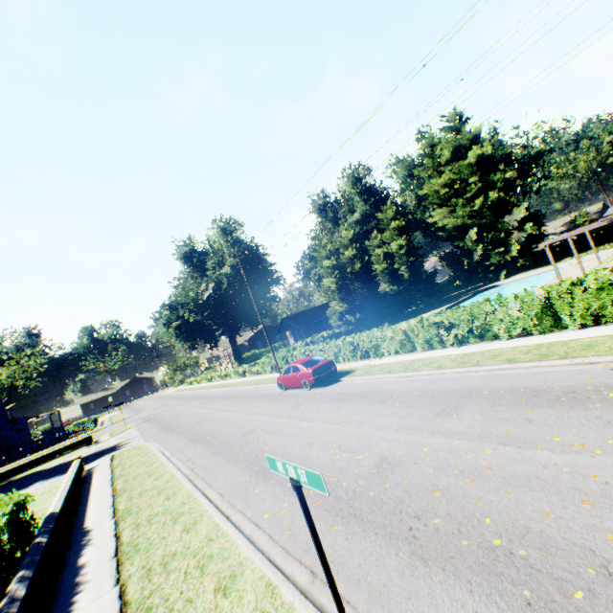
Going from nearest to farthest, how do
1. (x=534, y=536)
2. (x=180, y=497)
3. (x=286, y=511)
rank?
(x=534, y=536) → (x=286, y=511) → (x=180, y=497)

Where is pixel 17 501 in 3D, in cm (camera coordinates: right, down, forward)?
(-837, 565, 888)

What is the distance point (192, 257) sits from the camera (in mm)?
46188

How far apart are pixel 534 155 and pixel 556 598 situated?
52.2 metres

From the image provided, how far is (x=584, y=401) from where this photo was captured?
21.2 ft

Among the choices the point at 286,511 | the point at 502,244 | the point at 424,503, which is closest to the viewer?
the point at 424,503

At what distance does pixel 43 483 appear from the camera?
1870 centimetres

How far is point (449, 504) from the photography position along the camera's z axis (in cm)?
499

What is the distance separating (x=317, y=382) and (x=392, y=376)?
14.8 feet

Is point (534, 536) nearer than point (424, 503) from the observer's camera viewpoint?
Yes

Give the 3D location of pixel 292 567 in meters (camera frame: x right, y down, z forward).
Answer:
(-0.22, 4.17, 4.90)

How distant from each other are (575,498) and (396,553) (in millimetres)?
2598

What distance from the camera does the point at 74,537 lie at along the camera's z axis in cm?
883

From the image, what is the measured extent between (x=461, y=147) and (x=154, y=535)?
168 ft

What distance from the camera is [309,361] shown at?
1775cm

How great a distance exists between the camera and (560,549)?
364cm

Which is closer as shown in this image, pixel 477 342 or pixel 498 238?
pixel 477 342

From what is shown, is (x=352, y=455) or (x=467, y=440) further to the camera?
(x=352, y=455)

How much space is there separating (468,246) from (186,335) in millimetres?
43080

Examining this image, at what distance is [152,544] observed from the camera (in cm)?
689

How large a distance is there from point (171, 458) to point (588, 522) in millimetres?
14446

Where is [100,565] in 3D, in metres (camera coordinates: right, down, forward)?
(-4.61, 5.78, 6.84)

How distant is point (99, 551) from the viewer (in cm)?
751
